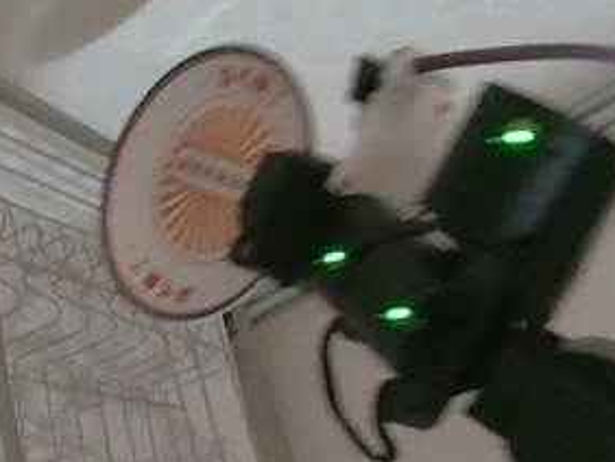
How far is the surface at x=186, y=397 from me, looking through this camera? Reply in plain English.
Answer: The surface at x=186, y=397 sits about 83.2 centimetres away.
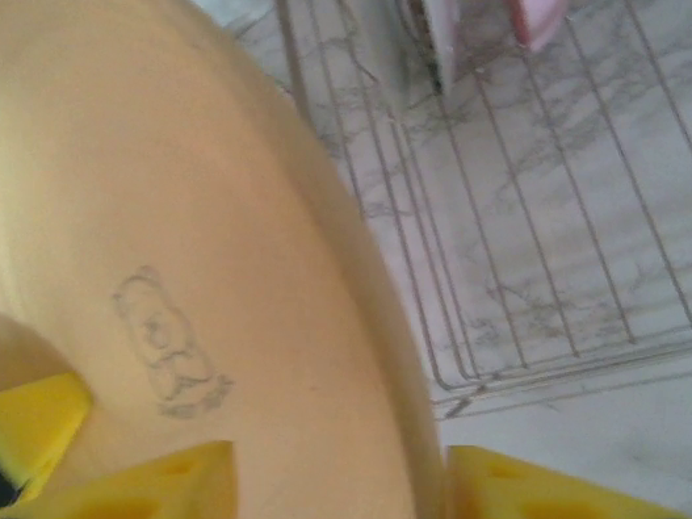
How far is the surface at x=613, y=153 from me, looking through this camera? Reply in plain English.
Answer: The surface at x=613, y=153 sits about 31.6 centimetres away.
